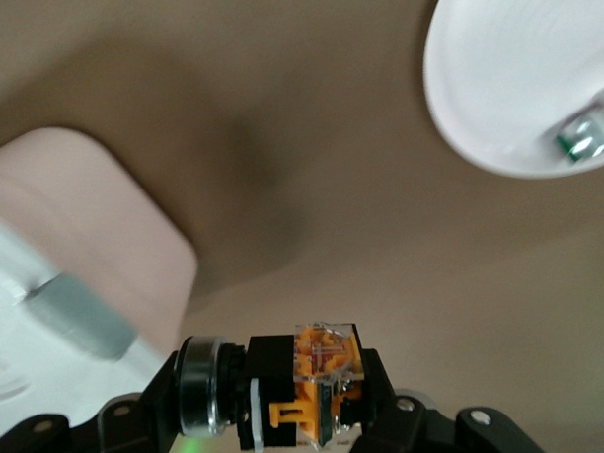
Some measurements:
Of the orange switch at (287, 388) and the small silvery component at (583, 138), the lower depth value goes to the orange switch.
